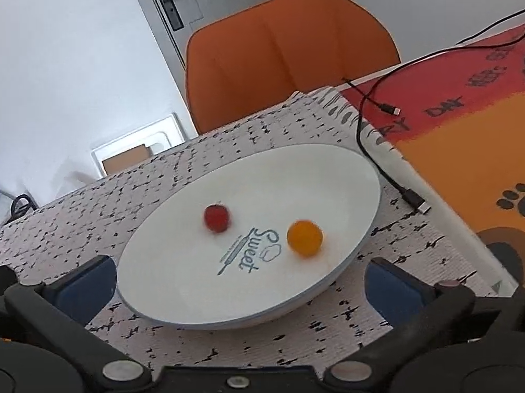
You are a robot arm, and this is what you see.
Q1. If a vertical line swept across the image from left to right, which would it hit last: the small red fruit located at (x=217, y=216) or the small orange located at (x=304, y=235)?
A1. the small orange

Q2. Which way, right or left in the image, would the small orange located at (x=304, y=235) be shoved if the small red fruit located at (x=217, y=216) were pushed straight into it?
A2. right

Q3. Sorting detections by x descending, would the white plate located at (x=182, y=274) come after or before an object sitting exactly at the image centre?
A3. after

